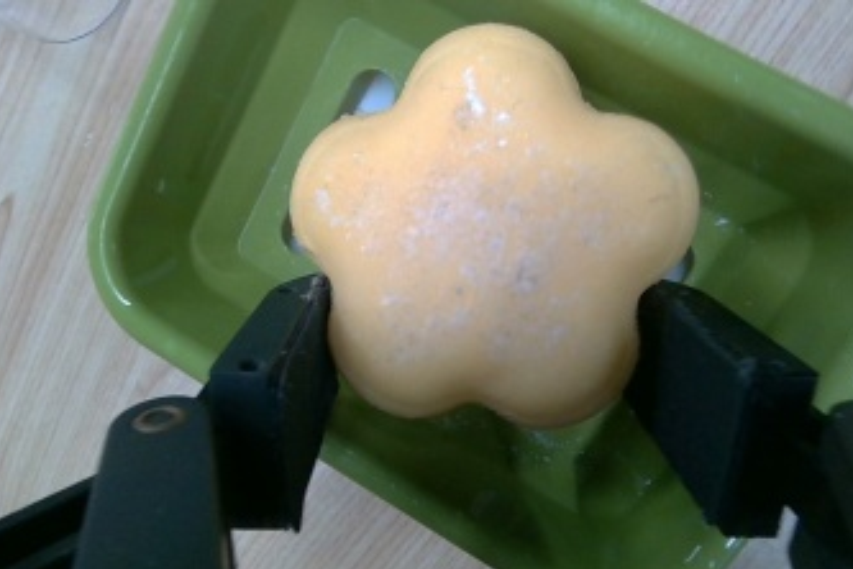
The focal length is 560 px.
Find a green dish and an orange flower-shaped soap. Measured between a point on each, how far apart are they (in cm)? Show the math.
Green dish: at (823, 242), depth: about 9.5 cm
Orange flower-shaped soap: at (495, 201), depth: about 7.0 cm
Difference in the image plane: about 6.0 cm
Depth difference = 9.5 - 7.0 = 2.5 cm
Total distance = sqrt(difference in the image plane^2 + depth difference^2) = sqrt(6.0^2 + 2.5^2) = 6.5 cm
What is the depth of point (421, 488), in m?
0.102
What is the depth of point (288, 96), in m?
0.113
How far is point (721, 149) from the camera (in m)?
0.098
